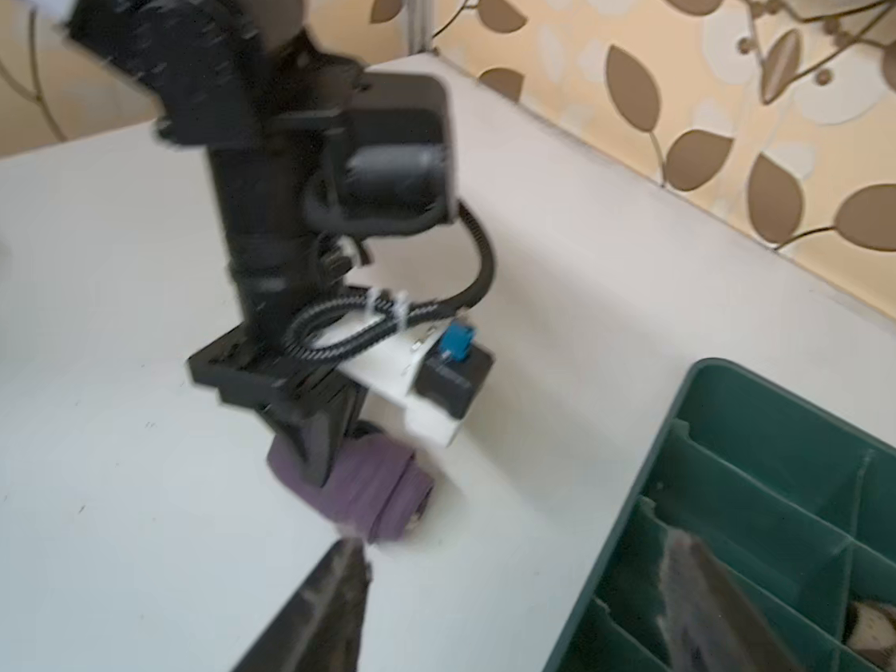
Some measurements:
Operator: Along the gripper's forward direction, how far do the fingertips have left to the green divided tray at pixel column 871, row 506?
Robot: roughly 18.2 cm
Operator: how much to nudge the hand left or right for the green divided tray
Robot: right by 23.6 cm
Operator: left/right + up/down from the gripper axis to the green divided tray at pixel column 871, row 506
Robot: right by 23.6 cm and down by 20.5 cm
